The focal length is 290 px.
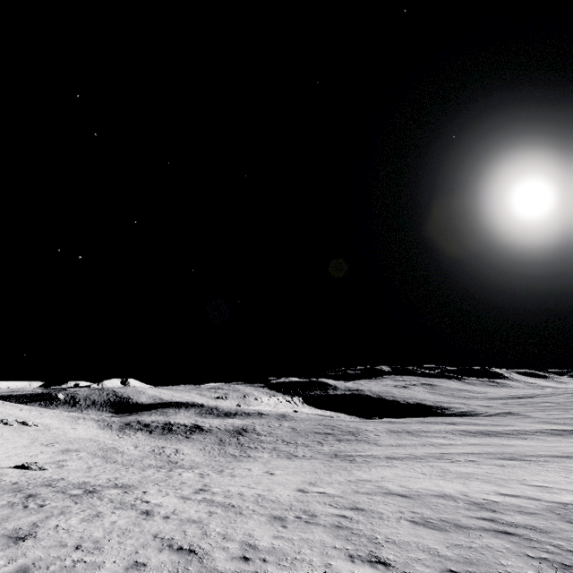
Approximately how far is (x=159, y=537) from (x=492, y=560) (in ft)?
24.4

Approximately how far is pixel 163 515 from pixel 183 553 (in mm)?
3405

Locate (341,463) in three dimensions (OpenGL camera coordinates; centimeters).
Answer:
(443, -1423, -2306)

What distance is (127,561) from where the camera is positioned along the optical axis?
227 inches

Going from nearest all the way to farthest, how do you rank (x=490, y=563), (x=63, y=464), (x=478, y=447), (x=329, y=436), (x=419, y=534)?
1. (x=490, y=563)
2. (x=419, y=534)
3. (x=63, y=464)
4. (x=478, y=447)
5. (x=329, y=436)

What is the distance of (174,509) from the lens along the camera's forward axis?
9.52 metres

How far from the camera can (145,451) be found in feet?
115

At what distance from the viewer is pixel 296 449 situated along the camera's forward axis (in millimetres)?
35812

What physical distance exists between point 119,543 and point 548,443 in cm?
4868

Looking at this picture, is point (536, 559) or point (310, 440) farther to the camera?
point (310, 440)

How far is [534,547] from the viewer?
6.50 meters

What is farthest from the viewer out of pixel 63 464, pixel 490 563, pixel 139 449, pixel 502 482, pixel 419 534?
pixel 139 449

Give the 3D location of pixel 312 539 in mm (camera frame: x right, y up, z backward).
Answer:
(640, -6128, -6941)

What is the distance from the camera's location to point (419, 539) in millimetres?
6961

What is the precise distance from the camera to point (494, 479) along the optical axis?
14.0 meters

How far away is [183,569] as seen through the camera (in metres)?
5.49

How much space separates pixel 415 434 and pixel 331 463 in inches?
1231

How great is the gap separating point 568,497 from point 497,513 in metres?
4.15

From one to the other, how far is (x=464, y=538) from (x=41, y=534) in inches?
407

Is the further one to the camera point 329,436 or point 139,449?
point 329,436

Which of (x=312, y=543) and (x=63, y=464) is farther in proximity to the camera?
(x=63, y=464)

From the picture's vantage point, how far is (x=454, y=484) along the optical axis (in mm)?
13148

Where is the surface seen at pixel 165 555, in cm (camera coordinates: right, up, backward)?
(-257, -569, -606)
